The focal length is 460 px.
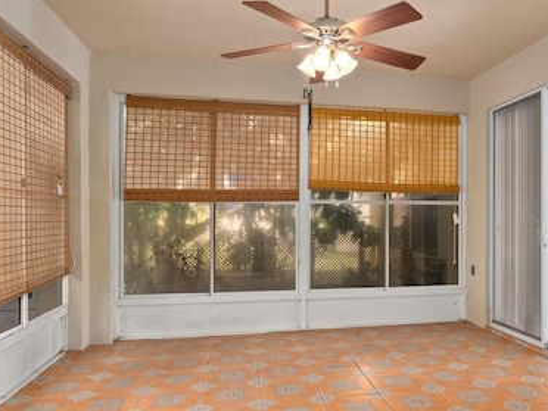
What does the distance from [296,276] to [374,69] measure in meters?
2.53

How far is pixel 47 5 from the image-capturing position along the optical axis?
3967 millimetres

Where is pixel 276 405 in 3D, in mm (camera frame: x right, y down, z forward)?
(27, 1364, 3133)

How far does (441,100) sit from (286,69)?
188 centimetres

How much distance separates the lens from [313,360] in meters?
4.13

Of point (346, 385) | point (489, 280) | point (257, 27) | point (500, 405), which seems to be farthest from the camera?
point (489, 280)

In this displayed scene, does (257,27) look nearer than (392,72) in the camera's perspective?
Yes

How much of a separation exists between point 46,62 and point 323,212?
302cm

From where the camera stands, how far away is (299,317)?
530cm

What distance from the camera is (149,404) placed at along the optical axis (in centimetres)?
330

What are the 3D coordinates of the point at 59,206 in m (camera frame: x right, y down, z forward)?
(-1.90, 0.02, 4.50)

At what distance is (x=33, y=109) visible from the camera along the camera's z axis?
3961 mm

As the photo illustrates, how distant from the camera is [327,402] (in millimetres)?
3131

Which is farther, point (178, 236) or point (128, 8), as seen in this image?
point (178, 236)

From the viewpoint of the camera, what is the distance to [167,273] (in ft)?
17.3

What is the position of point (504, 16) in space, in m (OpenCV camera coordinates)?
(1.94, -1.59, 3.68)

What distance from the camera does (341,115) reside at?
535 centimetres

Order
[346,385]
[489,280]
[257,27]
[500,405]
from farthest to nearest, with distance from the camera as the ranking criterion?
[489,280] → [257,27] → [346,385] → [500,405]

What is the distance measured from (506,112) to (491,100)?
22 centimetres

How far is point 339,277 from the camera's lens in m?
5.44

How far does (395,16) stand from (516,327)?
3.66 meters

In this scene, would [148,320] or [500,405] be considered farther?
[148,320]

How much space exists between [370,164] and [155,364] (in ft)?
10.2
